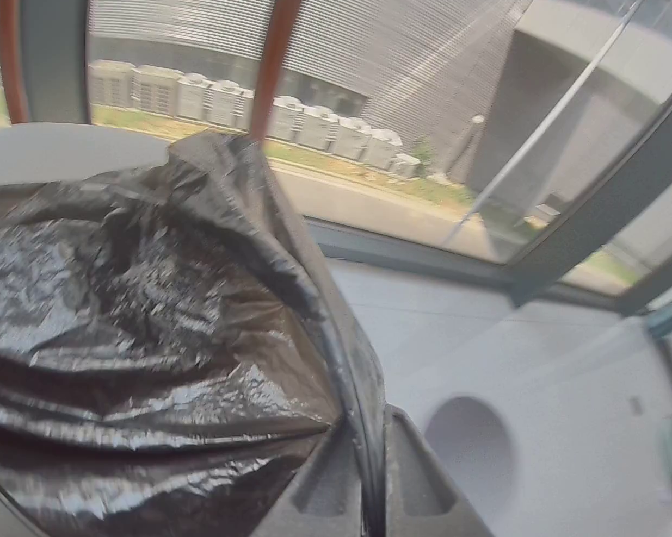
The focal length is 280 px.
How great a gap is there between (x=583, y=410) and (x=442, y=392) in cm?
73.7

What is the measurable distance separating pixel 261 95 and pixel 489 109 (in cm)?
53.4

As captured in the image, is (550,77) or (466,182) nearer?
(550,77)

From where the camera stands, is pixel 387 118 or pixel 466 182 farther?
pixel 466 182

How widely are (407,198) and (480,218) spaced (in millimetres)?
263

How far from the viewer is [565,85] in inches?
17.70

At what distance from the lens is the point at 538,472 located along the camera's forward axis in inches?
23.11

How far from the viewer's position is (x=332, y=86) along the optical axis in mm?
488

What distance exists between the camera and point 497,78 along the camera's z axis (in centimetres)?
46.1

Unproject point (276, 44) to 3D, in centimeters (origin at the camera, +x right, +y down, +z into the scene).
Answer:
(-5.2, -18.1, 19.1)

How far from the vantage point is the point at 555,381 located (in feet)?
2.73

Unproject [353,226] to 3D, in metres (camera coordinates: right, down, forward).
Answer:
(0.050, -0.118, 0.787)

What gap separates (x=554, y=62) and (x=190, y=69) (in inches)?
29.33

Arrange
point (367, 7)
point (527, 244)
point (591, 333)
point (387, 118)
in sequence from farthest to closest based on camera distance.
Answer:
point (591, 333)
point (527, 244)
point (387, 118)
point (367, 7)

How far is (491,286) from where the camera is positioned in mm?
965

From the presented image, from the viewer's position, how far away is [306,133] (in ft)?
1.88

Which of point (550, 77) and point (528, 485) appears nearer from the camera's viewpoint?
point (550, 77)

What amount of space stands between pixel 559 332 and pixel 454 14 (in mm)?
1278

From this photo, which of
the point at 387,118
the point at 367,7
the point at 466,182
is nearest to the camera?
the point at 367,7

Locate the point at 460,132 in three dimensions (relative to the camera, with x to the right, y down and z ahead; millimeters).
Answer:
(279, -313, 567)

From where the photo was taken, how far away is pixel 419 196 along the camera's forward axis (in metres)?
0.71

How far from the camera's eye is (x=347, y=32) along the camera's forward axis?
40.7 cm

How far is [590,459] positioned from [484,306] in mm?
735
